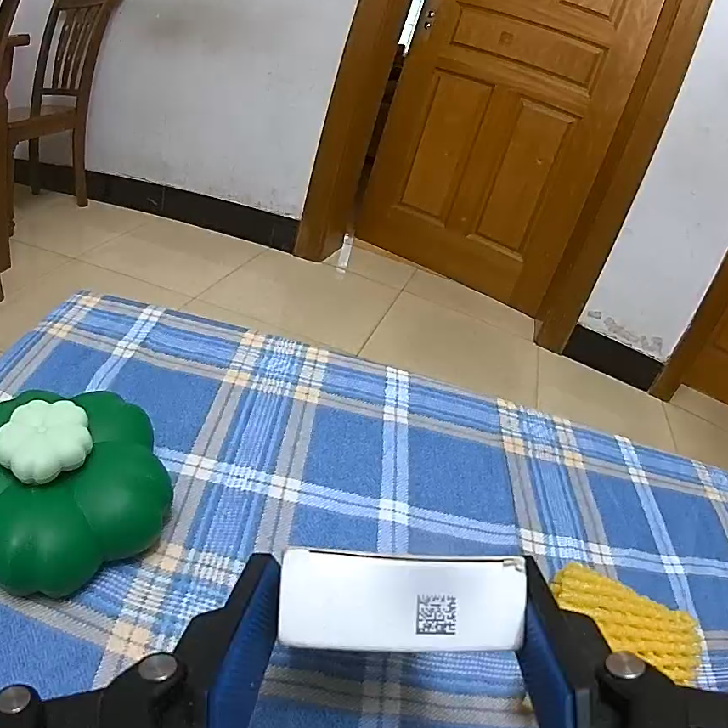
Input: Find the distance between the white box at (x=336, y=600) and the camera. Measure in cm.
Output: 9.8
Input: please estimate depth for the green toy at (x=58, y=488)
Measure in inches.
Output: 5.9
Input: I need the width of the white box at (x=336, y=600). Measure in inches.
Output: 0.7
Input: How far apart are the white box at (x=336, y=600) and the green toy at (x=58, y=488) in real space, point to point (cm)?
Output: 11.7
